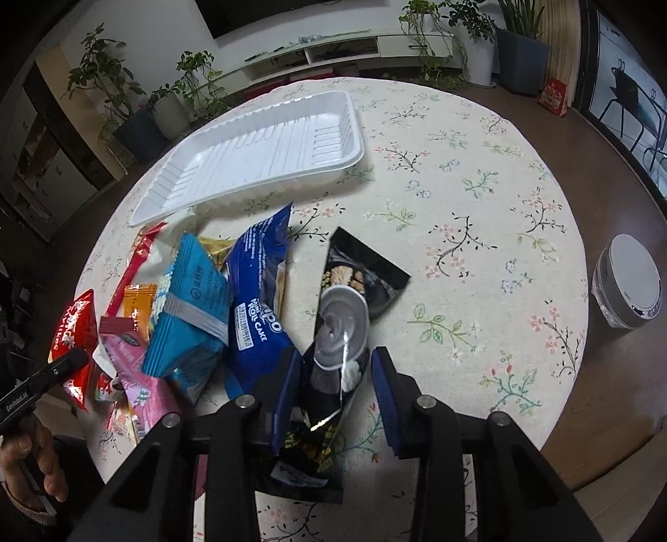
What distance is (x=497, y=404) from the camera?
109mm

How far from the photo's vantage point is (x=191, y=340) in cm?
10.1

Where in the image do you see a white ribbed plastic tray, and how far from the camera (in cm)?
(259, 154), 26.8 cm

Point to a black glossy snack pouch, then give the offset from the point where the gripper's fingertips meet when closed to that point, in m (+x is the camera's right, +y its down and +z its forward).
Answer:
(346, 329), offset (0.004, -0.020, -0.021)

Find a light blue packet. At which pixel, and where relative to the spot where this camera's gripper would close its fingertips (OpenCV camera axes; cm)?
(188, 317), offset (-6.8, -2.4, -2.7)

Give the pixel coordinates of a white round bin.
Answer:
(630, 287)

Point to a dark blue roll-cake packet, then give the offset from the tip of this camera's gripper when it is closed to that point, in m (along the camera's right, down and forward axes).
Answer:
(259, 300), offset (-0.045, -0.030, 0.013)

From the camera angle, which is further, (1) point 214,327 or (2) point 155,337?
(1) point 214,327

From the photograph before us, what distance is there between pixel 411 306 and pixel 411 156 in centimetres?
15.5

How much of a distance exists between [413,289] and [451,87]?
182.4 cm

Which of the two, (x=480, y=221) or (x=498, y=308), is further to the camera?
(x=480, y=221)

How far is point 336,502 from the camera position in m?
0.10

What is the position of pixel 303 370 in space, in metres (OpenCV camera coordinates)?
(-0.014, 0.036, 0.108)

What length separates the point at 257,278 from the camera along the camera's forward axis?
0.487 ft

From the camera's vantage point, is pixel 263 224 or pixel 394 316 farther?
pixel 263 224

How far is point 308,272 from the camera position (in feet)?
0.58

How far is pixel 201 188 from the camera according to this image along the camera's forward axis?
0.864 ft

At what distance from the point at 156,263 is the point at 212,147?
247mm

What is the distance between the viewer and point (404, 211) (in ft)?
0.60

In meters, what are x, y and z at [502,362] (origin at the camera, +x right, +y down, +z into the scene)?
(0.096, 0.042, 0.119)

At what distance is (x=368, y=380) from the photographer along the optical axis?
133 mm

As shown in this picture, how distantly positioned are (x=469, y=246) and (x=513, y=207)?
65 mm
